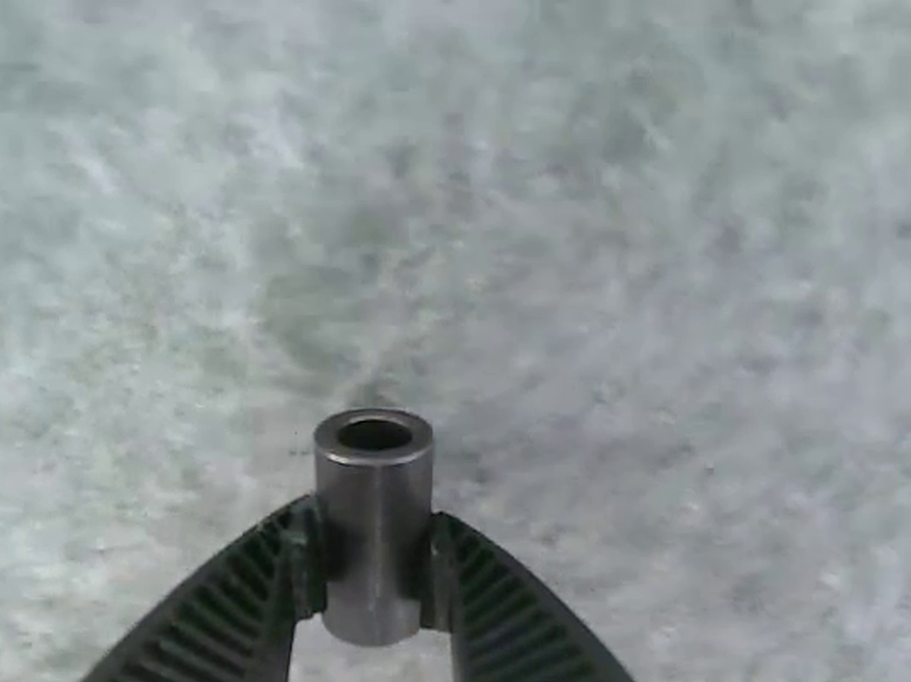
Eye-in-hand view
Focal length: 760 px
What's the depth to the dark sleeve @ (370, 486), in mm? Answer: Roughly 112 mm.
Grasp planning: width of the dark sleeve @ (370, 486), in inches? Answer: Somewhere near 0.6 in.
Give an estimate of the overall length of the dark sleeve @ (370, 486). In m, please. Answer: Maybe 0.038 m.
